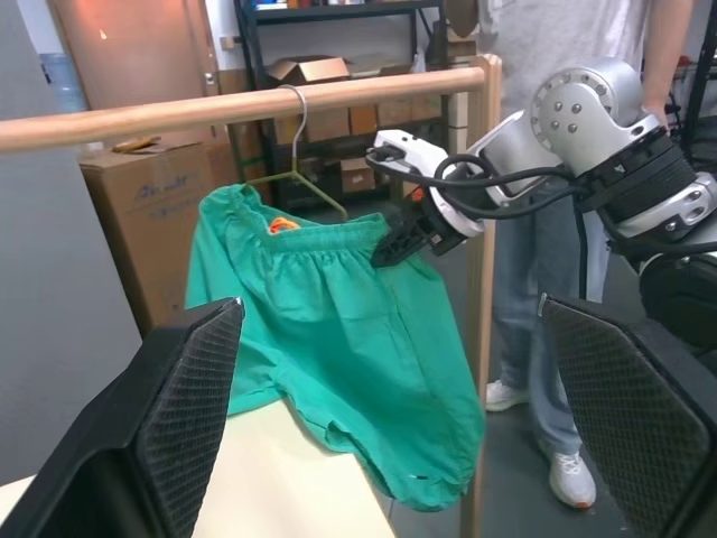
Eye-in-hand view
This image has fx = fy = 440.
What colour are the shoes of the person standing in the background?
The person's shoes are white.
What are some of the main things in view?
Shorts, hanger, wooden rail, robot arm, cardboard boxes, person
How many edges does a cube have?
Twelve edges
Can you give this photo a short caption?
Robot arm handling a garment on a clothes rack
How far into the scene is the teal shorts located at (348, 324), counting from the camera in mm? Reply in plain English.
435 mm.
